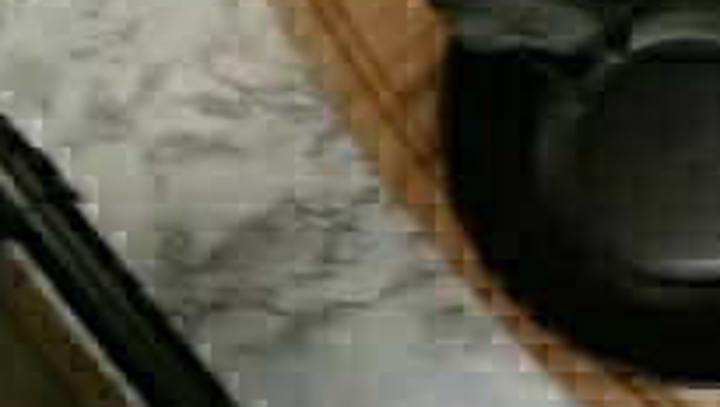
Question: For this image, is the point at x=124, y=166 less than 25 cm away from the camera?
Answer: No.

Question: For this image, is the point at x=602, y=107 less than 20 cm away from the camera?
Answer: No.

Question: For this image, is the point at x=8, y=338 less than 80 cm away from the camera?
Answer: Yes.

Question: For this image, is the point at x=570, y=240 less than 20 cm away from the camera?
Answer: No.

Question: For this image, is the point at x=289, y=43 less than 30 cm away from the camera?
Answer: No.

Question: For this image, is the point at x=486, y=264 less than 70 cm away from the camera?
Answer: Yes.

